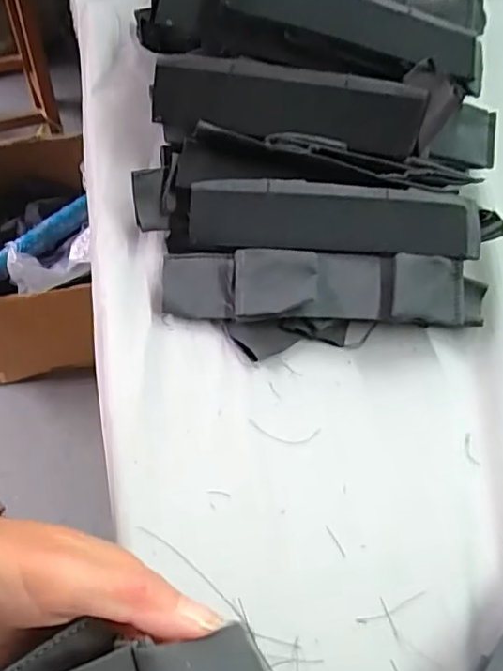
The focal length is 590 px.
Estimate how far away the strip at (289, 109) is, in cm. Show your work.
Edges: (152, 88), (422, 120)
Real size ≈ 18.8 cm
Size in pixels = √((422 − 152)² + (120 − 88)²) = 272 px
Distance = focal length × real size ÷ size in pixels = 590 × 18.8 ÷ 272 = 40.8 cm
